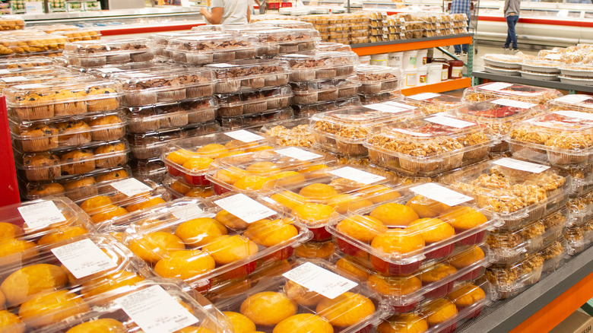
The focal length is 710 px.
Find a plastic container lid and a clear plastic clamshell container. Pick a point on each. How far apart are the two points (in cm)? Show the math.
Plastic container lid: at (428, 145), depth ≈ 145.8 cm
Clear plastic clamshell container: at (212, 238), depth ≈ 119.0 cm
Offset across the image ≈ 44.5 cm
Depth offset = 145.8 − 119.0 = 26.8 cm
Straight-line distance = √(offset across the image² + depth offset²) = √(44.5² + 26.8²) = 51.9 cm
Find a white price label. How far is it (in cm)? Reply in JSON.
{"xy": [319, 280], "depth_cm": 114.1}
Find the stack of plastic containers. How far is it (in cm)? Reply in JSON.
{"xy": [521, 218], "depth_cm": 135.2}
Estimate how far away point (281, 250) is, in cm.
121.2
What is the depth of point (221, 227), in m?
1.224
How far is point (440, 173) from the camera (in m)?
1.484
